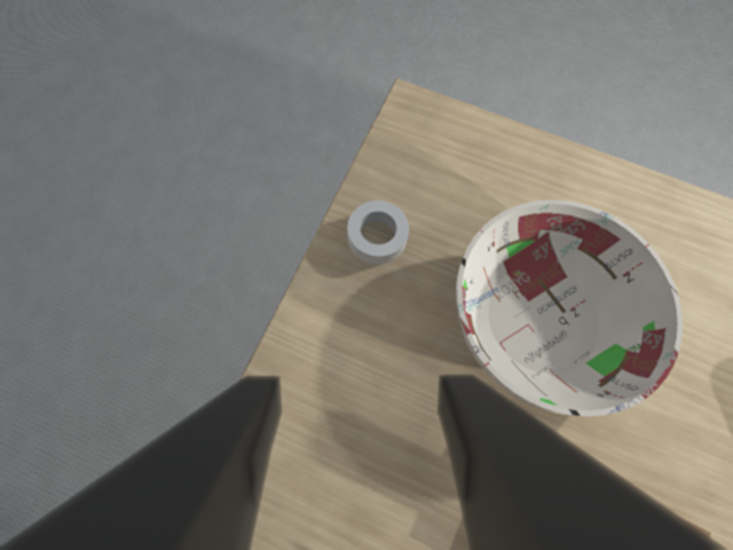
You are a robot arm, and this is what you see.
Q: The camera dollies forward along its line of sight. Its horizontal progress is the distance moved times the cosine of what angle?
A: ~69 deg
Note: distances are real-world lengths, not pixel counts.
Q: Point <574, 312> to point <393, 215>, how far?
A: ~0.17 meters
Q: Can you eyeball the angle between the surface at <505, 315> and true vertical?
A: ~90 deg
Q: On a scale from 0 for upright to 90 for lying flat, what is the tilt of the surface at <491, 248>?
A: ~36 deg
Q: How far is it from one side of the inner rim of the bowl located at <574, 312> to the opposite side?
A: ~0.16 meters
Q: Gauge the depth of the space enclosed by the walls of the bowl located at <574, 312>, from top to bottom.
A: ~0.05 meters
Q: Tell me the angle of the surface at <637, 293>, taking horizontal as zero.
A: ~56 deg
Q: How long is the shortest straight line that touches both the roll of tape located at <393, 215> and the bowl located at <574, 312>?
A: ~0.05 meters
